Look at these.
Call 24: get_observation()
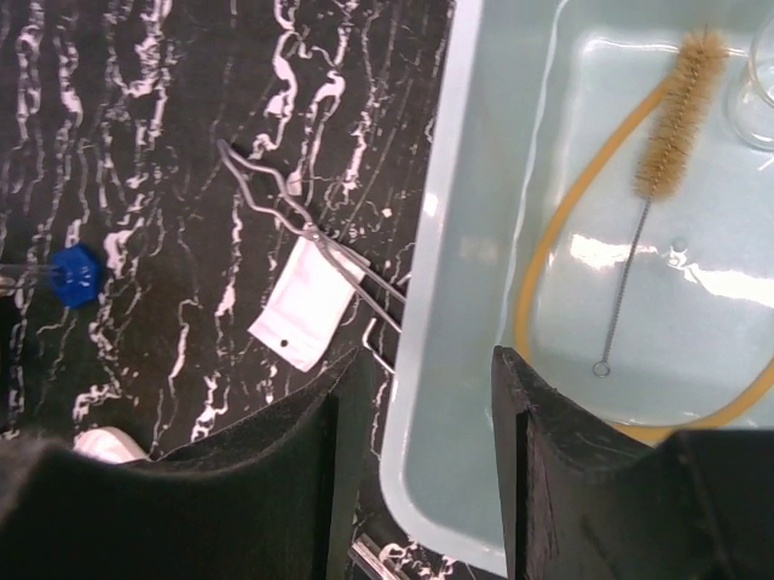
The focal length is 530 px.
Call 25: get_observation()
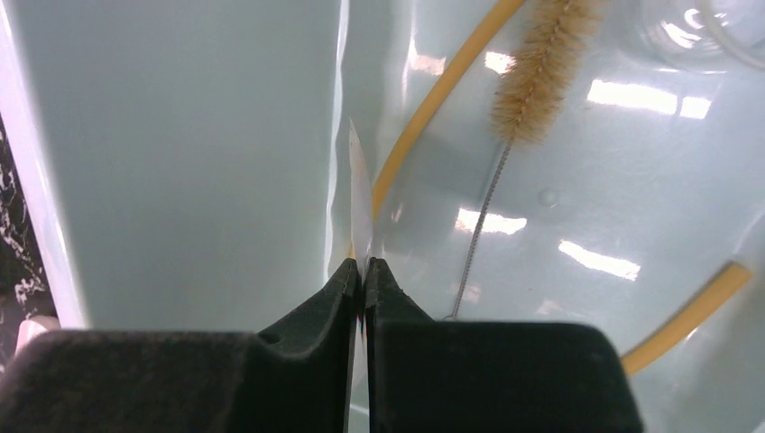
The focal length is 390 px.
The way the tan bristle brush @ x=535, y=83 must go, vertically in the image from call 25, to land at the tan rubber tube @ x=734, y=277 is down.
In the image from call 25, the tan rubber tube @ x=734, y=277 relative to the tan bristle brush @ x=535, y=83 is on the right.
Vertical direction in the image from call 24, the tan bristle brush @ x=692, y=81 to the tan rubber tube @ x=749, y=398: down.
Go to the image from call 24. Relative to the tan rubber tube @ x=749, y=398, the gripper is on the left.
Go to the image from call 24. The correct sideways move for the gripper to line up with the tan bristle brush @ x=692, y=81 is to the right.
